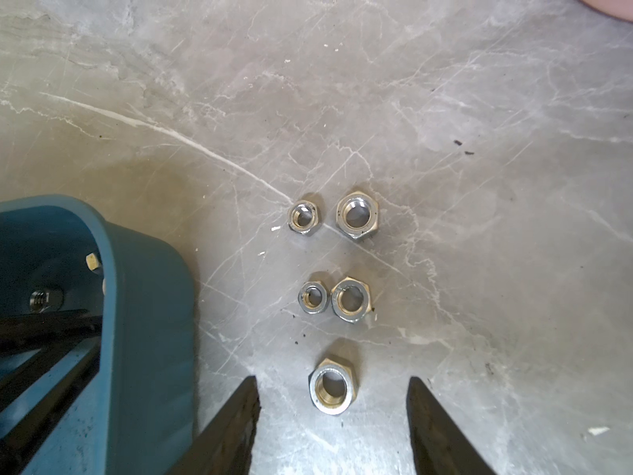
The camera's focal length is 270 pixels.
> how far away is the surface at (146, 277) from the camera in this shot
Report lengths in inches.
roughly 5.3 inches
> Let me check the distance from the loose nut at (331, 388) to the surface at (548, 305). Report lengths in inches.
roughly 4.7 inches
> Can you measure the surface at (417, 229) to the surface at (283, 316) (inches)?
roughly 3.7 inches
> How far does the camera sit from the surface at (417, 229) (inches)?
roughly 6.0 inches
